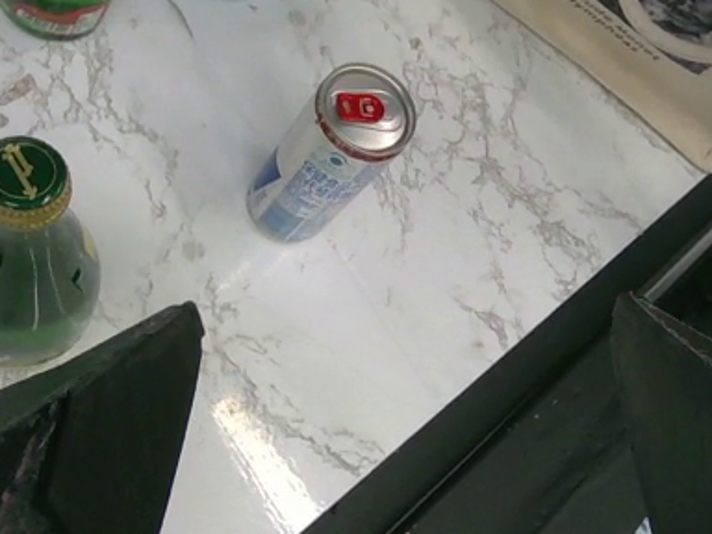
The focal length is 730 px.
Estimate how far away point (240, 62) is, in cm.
48.7
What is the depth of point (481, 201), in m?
0.542
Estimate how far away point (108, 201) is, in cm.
41.6
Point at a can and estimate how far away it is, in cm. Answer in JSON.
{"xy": [340, 141], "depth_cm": 34.6}
